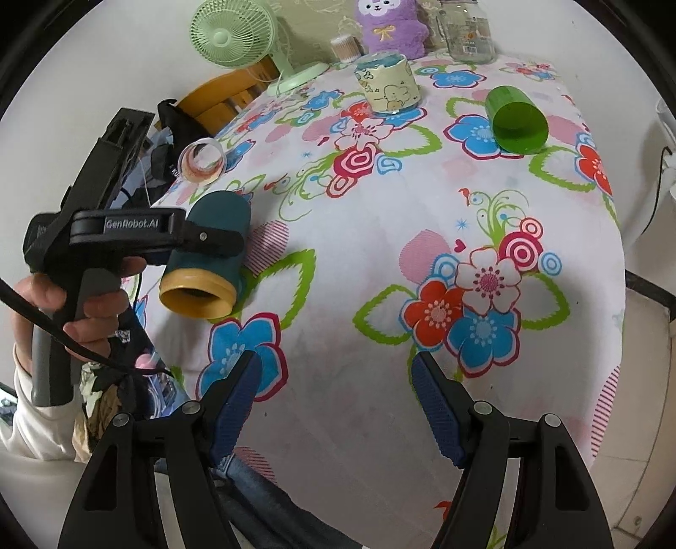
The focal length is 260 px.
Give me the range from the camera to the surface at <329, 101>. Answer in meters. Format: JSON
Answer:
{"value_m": 0.337}
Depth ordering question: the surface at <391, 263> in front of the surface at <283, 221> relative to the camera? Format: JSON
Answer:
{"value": true}
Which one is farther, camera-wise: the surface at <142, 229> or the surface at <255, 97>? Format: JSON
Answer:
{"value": "surface at <255, 97>"}
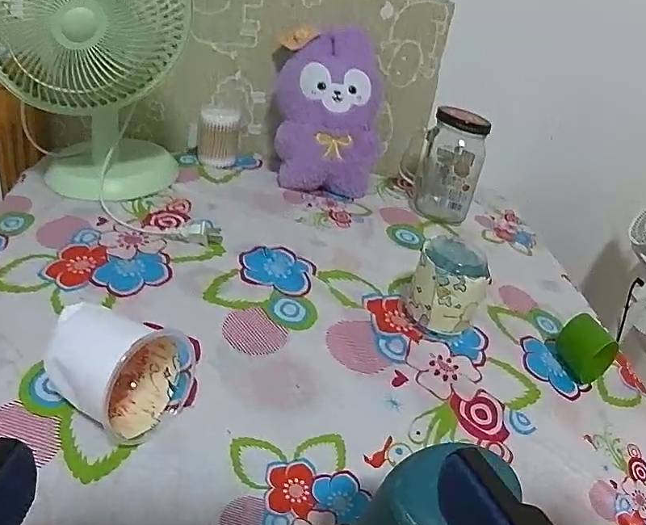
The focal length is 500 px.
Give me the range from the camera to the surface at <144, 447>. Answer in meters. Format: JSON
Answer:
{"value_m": 0.282}
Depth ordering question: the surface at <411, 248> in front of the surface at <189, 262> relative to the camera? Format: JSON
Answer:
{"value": false}
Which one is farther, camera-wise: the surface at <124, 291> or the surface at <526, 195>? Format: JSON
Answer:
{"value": "surface at <526, 195>"}
